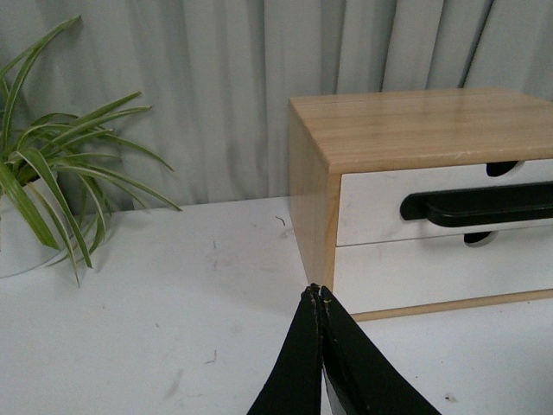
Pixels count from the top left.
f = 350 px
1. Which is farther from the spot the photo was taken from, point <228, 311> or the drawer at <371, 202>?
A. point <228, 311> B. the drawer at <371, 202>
A. point <228, 311>
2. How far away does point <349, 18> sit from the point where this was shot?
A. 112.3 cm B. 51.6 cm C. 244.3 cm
B. 51.6 cm
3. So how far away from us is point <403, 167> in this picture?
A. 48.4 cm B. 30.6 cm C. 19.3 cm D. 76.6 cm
B. 30.6 cm
